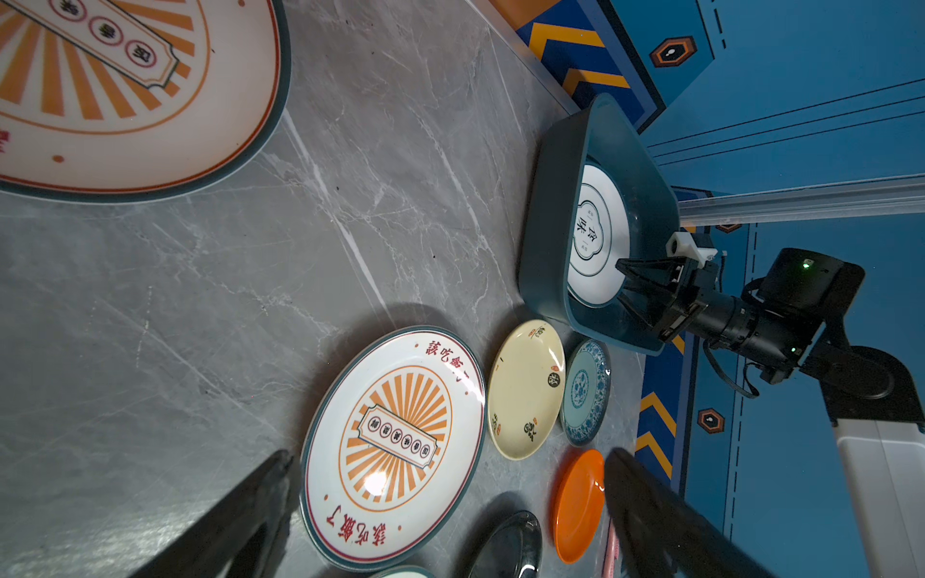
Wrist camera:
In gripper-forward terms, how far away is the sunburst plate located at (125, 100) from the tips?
0.122 m
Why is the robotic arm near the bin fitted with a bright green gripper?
The gripper is black, not green.
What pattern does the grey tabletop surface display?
The surface has a marble-like pattern with pale, irregular veins.
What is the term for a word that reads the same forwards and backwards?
A palindrome.
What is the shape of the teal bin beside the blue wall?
The teal bin is rectangular, with an open top.
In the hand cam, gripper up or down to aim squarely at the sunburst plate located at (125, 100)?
up
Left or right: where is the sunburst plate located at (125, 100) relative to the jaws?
left
